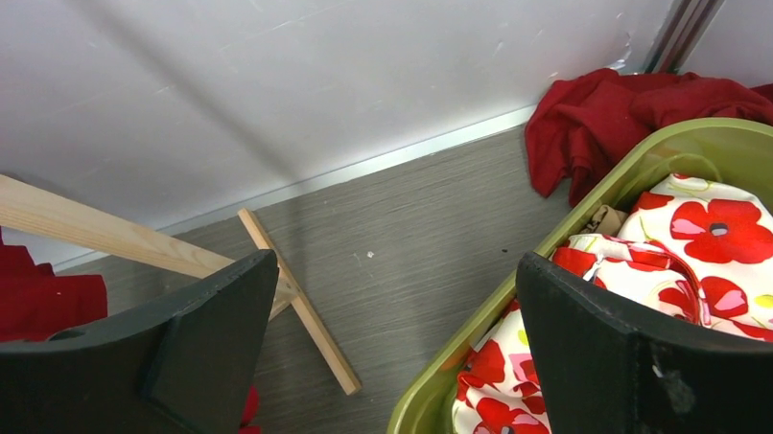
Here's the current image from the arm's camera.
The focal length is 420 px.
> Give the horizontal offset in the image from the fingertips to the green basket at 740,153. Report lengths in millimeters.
264 to the right
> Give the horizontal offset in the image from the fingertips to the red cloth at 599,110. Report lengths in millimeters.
215 to the right
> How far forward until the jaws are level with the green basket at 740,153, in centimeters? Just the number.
15.2
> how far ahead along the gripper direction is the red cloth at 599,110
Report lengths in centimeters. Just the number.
28.0
